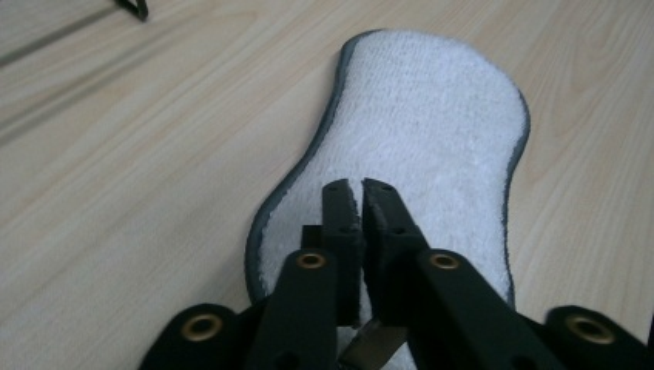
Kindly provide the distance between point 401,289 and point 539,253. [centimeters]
I'd say 10.6 centimeters.

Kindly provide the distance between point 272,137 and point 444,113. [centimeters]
I'd say 8.3 centimeters.

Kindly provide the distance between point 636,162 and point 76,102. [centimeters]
I'd say 28.2 centimeters.

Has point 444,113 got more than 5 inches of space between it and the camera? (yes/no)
yes

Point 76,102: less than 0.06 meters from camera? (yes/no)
no

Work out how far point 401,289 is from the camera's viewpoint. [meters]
0.078 meters or so.

